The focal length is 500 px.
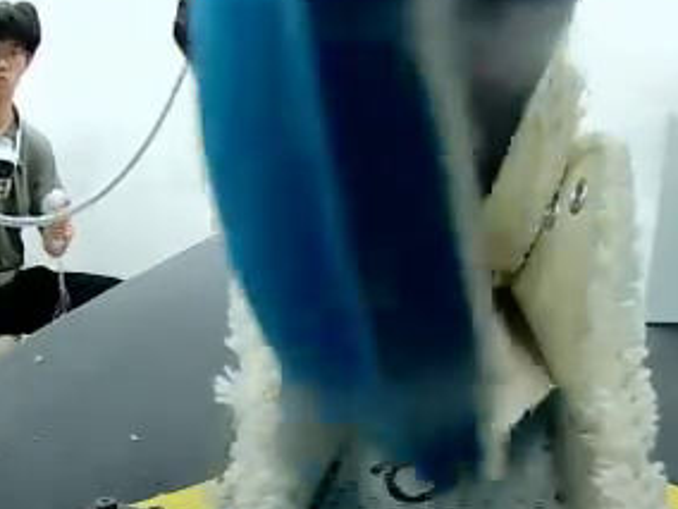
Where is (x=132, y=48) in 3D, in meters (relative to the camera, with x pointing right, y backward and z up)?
(-0.738, -1.538, 0.710)

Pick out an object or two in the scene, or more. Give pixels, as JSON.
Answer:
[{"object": "blue foam insole", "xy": [328, 118]}]

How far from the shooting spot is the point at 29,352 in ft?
0.746

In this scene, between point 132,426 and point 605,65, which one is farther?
point 605,65

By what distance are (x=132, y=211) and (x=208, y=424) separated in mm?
1644

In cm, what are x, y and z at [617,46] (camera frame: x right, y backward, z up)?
(80.6, -126.7, 66.1)

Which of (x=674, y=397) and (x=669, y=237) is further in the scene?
(x=669, y=237)

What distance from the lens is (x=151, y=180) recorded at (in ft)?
5.301

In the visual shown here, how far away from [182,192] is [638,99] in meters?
1.472

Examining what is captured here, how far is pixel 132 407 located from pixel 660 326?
0.312 m

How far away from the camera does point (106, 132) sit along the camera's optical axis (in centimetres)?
161.4

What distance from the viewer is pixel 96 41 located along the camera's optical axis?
1551mm

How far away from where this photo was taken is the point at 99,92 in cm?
158.9

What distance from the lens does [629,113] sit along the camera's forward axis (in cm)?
130.5

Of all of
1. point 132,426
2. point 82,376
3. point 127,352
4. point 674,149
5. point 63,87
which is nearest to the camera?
point 132,426

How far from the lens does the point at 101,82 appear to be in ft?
5.183

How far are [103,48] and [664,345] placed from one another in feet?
6.083

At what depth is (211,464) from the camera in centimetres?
14.4
